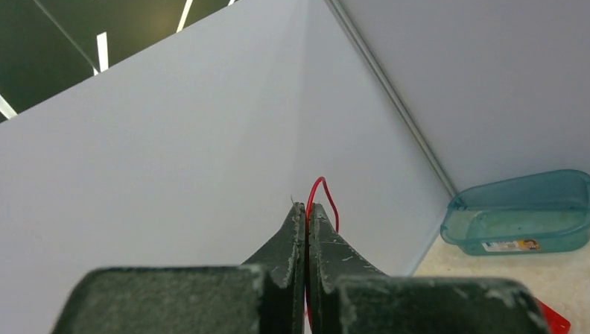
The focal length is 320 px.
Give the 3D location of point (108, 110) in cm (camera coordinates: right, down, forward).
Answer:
(-38.5, -11.6, 67.6)

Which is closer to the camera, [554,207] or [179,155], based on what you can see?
[179,155]

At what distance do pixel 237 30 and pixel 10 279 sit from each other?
0.70m

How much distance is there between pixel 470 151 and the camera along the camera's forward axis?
1.00 meters

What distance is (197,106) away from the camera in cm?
76.6

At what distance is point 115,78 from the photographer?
2.265ft

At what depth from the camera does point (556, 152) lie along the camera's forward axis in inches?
31.98

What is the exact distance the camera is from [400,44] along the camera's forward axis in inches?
37.05

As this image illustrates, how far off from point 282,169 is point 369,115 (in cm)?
35.6

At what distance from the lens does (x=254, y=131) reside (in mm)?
826

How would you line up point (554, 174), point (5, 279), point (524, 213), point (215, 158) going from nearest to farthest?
point (5, 279), point (215, 158), point (554, 174), point (524, 213)

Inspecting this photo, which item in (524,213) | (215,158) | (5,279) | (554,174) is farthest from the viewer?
(524,213)

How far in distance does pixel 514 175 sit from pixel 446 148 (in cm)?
21.3

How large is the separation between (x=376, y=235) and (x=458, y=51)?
56.8cm

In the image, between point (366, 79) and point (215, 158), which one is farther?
point (366, 79)

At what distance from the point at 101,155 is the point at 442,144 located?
0.97 meters

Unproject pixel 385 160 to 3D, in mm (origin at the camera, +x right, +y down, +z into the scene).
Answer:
(292, -20, 1027)

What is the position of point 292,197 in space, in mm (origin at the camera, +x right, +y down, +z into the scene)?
(-6, 82, 857)

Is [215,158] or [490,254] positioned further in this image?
[490,254]

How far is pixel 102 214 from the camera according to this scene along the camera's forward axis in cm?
65.1

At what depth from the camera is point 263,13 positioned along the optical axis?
0.88 meters

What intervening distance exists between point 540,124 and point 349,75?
1.748 feet

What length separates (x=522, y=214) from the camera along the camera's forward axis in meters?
0.90
